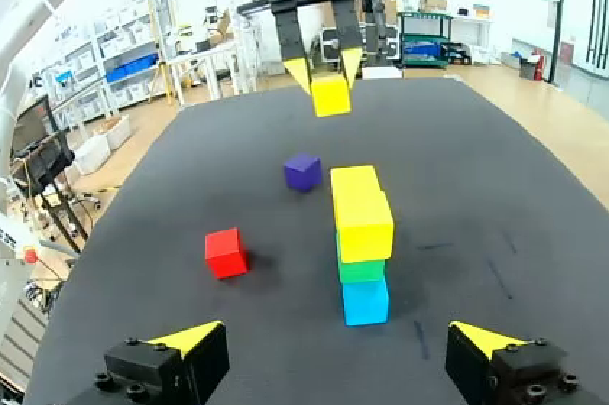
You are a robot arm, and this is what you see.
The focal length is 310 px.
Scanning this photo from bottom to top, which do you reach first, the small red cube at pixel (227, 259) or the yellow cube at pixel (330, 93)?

the small red cube

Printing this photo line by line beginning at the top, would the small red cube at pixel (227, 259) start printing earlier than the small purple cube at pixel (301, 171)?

no

